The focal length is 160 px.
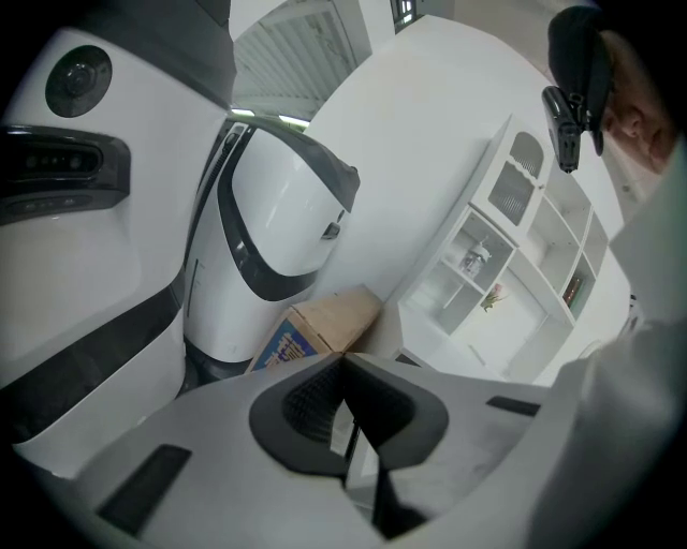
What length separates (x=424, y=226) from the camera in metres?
0.801

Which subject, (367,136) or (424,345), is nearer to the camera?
(424,345)

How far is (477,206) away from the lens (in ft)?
1.675

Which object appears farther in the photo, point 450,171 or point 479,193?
point 450,171

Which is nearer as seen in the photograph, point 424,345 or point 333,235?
point 424,345

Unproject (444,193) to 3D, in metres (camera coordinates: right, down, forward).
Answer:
(0.561, -0.438, 0.744)

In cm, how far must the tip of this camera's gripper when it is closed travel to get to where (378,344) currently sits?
43.4

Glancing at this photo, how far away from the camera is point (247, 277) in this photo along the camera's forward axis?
1.364 ft

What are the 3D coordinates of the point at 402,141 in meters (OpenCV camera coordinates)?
(0.356, -0.790, 0.771)

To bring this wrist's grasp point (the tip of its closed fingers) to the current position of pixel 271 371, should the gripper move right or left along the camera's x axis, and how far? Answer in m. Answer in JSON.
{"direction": "left", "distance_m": 0.048}

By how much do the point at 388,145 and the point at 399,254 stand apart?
0.668 meters

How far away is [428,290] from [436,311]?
132mm

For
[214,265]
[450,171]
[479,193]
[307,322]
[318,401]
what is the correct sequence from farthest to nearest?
[450,171] > [479,193] > [214,265] > [307,322] > [318,401]

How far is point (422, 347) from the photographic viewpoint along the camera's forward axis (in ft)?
1.225

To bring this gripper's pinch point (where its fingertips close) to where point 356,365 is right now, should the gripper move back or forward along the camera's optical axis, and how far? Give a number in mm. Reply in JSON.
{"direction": "back", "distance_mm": 19}

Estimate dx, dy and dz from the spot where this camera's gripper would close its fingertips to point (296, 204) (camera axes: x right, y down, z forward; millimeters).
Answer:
(-125, -233, 282)

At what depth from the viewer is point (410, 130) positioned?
74.5 cm

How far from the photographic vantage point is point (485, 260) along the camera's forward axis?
1.816ft

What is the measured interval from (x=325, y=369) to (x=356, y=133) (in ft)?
4.016

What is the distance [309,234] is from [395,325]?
1.263 ft

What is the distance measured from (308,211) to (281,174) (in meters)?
0.120

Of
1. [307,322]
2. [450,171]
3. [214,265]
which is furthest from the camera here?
[450,171]

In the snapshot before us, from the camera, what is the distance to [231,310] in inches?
17.11

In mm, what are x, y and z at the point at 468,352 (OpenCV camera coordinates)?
(632, 395, 642)

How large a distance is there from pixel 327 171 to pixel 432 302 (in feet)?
2.703

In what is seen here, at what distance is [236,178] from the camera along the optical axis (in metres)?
0.350

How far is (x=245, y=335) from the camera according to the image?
49.1cm
